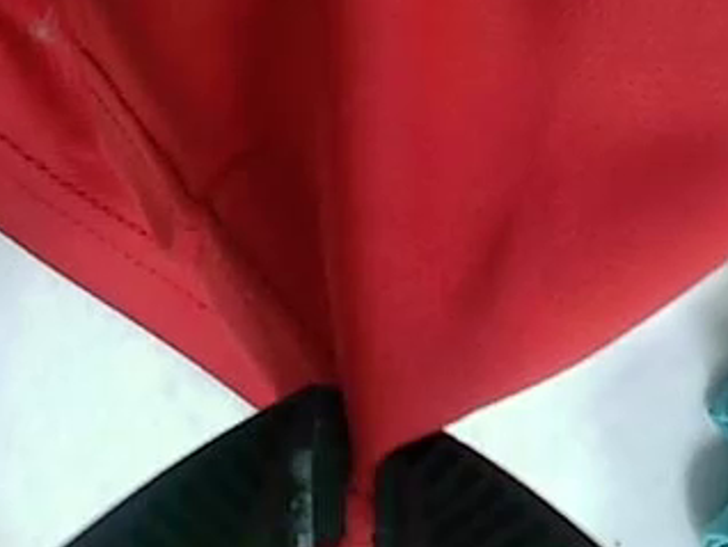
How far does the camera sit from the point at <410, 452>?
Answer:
~130 mm
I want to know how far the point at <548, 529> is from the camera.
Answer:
~107 mm
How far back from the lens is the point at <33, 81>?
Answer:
~186 mm
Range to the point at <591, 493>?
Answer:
~222 mm
